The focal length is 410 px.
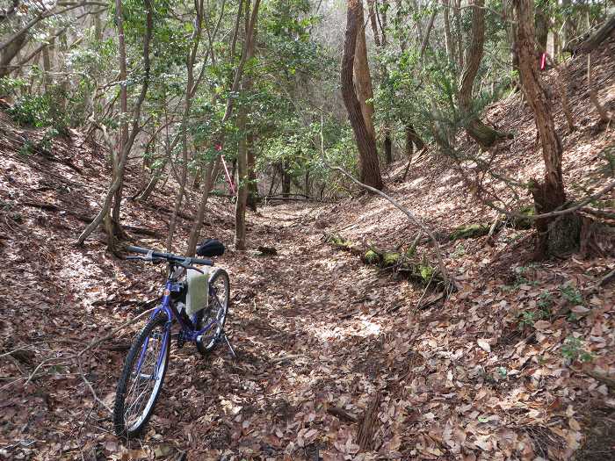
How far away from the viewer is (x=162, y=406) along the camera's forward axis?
3779mm

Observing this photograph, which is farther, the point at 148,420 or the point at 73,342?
the point at 73,342

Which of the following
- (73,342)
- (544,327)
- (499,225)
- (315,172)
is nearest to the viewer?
(544,327)

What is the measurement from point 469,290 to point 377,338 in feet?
3.77

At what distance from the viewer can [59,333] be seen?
4.54 metres

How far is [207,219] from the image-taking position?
12.1 m

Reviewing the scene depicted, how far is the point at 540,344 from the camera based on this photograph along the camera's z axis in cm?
335

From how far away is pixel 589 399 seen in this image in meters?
2.73

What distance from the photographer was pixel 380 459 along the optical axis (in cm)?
293

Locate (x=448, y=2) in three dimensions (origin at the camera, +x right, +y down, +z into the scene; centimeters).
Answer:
(354, -574, 1030)

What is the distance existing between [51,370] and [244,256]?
5.46m

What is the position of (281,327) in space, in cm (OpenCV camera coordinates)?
(-35, 132, 554)

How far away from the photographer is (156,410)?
372 cm

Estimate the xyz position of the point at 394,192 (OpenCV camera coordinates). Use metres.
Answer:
(2.50, -1.09, 11.85)

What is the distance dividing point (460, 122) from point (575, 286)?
195 cm

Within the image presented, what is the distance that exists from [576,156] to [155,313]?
5953 millimetres

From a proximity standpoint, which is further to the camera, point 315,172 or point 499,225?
point 315,172

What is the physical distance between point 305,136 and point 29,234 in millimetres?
6291

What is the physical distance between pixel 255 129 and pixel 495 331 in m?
8.08

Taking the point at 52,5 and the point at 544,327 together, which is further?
the point at 52,5

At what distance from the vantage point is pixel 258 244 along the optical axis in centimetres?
1077

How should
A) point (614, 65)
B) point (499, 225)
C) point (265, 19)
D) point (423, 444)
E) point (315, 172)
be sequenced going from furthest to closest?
point (315, 172)
point (265, 19)
point (614, 65)
point (499, 225)
point (423, 444)

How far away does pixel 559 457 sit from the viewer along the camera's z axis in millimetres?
2484
